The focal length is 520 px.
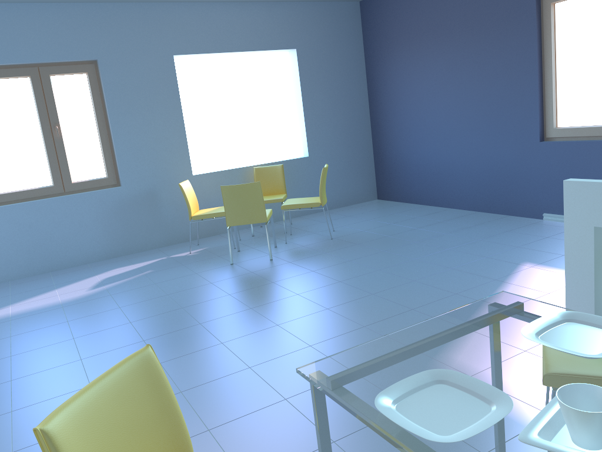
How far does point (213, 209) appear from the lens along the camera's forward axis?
17.6 feet

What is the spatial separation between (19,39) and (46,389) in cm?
356

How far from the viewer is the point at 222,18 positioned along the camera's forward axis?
223 inches

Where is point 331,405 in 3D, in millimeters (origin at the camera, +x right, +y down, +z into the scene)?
(129, 746, 2173)

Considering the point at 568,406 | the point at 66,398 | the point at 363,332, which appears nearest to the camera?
the point at 568,406

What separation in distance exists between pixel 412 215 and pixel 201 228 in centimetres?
234

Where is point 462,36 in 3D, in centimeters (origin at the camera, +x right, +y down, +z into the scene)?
(161, -189, 519)

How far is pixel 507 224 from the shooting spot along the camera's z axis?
480cm

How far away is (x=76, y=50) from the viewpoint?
5010mm

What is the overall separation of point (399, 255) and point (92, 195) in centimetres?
311

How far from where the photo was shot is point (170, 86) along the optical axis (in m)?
5.48

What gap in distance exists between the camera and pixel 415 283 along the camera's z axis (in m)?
3.53

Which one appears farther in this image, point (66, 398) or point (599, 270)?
point (66, 398)

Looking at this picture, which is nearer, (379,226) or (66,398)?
(66,398)

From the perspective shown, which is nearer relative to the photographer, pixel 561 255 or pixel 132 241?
pixel 561 255

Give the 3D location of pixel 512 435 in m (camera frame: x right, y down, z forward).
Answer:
(0.37, 0.37, 0.92)

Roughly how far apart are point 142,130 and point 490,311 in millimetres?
4661

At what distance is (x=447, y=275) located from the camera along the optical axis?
3.61 metres

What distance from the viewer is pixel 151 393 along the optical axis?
3.88ft

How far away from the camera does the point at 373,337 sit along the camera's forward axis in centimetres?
277

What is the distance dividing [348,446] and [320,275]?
6.92 feet

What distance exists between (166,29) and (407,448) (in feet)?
17.5

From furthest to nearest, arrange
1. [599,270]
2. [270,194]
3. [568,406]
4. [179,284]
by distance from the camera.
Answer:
[270,194] > [179,284] > [599,270] > [568,406]
